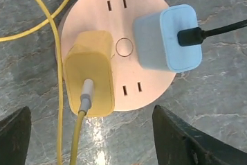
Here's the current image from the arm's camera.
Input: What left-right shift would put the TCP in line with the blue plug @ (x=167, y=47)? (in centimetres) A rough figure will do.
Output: 5 centimetres to the right
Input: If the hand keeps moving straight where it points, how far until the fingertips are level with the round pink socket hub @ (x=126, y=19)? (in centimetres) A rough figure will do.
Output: 9 centimetres
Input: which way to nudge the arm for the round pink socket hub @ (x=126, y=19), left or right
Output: right
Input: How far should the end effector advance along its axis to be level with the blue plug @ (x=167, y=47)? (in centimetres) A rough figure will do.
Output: 5 centimetres
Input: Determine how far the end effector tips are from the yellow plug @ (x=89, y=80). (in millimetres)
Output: 20 millimetres
